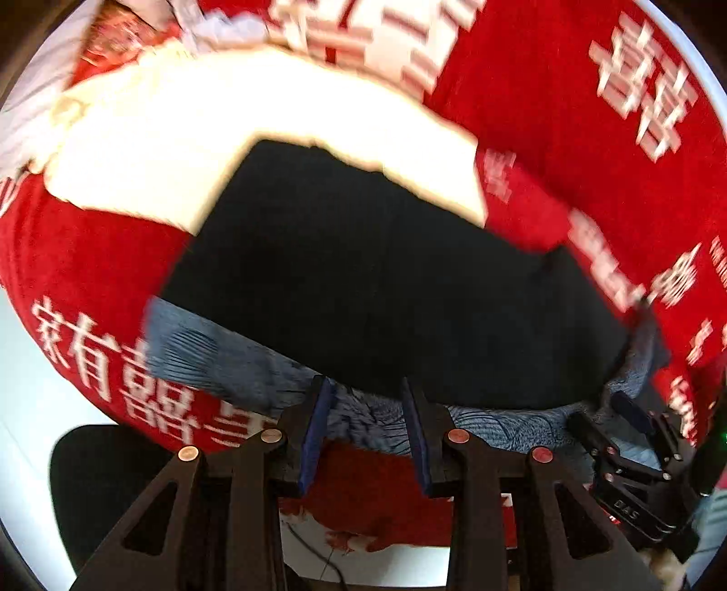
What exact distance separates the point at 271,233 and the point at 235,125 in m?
0.154

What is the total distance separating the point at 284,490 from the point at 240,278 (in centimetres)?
11.6

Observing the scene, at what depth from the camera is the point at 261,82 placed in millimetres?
239

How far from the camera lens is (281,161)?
169mm

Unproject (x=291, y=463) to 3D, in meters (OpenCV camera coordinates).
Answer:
(-0.020, 0.043, 0.067)

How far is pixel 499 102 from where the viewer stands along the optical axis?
31.9 centimetres

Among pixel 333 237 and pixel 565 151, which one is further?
pixel 565 151

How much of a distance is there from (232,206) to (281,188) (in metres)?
0.034

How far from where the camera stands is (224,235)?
0.149 meters

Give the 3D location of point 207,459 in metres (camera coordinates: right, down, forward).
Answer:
(-0.047, 0.045, 0.065)

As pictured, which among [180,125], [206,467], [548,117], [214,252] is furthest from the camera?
[548,117]

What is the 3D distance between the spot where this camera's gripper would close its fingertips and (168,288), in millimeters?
125

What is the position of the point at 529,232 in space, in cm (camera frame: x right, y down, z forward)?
(19.9, -9.2, 28.9)

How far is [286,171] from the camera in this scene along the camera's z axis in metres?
0.167

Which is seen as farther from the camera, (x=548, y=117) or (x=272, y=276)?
(x=548, y=117)

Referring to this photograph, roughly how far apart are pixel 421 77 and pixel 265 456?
50.1 centimetres

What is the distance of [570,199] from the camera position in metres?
0.403

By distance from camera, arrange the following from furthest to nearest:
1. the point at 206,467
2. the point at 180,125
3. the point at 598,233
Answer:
the point at 598,233, the point at 180,125, the point at 206,467

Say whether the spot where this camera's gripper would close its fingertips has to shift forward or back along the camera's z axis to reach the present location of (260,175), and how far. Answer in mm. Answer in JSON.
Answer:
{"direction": "forward", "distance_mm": 32}

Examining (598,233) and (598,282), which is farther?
(598,233)

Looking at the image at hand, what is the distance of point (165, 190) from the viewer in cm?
16.2

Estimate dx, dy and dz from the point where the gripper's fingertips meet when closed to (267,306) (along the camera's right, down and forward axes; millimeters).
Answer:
(-53, -35, 15)

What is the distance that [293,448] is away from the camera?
0.072m

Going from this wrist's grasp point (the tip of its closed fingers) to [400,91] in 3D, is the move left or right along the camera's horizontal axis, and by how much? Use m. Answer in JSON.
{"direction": "right", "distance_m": 0.057}

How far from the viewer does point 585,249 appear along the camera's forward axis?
33.8 centimetres

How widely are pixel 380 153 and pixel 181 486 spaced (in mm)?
302

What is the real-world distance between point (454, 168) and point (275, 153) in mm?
220
